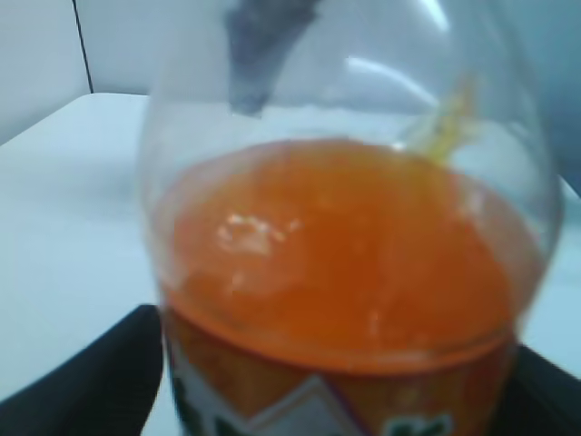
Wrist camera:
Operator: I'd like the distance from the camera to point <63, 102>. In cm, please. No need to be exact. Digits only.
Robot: 58
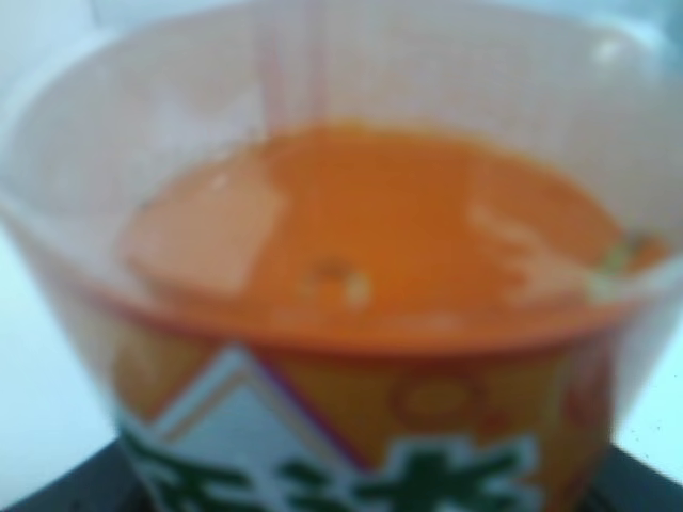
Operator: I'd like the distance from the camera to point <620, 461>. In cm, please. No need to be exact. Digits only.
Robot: 8
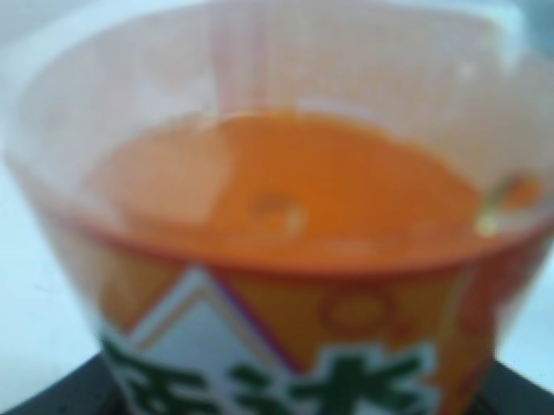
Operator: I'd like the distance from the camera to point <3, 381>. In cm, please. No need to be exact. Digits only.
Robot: 17
